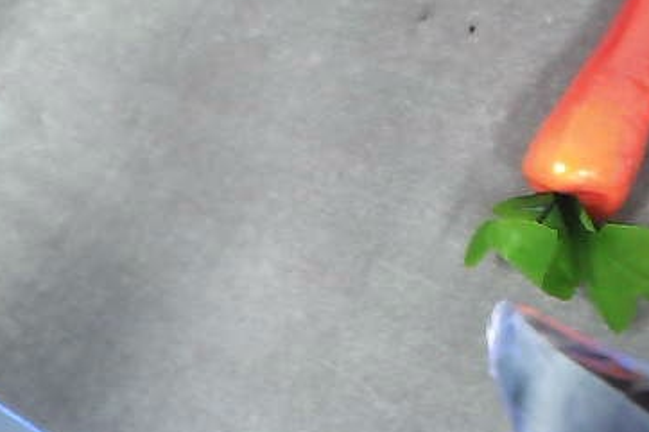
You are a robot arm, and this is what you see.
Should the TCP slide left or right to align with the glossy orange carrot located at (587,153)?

right

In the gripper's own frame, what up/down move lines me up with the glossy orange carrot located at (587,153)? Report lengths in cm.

down: 3.0 centimetres

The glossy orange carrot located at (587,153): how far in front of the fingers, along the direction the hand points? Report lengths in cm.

16.6 centimetres

